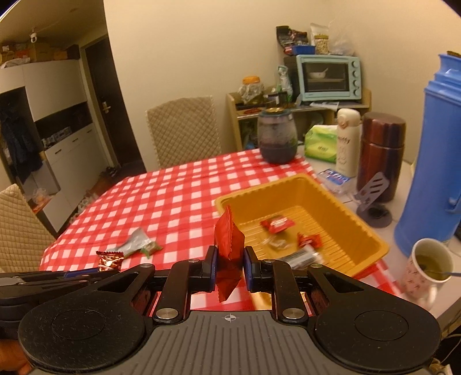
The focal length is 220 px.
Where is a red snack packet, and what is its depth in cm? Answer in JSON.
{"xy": [229, 240], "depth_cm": 11.9}
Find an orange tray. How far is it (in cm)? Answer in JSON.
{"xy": [353, 246], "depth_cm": 31.8}
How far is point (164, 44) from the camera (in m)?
1.143
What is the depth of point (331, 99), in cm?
112.5
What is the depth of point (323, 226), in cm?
39.8
